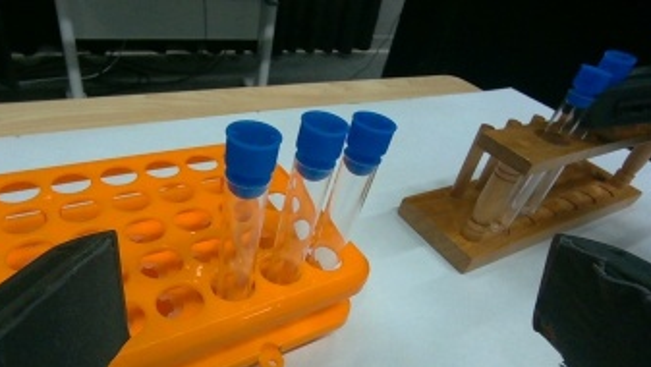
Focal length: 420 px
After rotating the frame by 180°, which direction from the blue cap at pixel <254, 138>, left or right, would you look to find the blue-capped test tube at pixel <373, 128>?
left
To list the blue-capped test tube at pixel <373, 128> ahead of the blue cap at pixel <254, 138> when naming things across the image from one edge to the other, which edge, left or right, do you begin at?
right
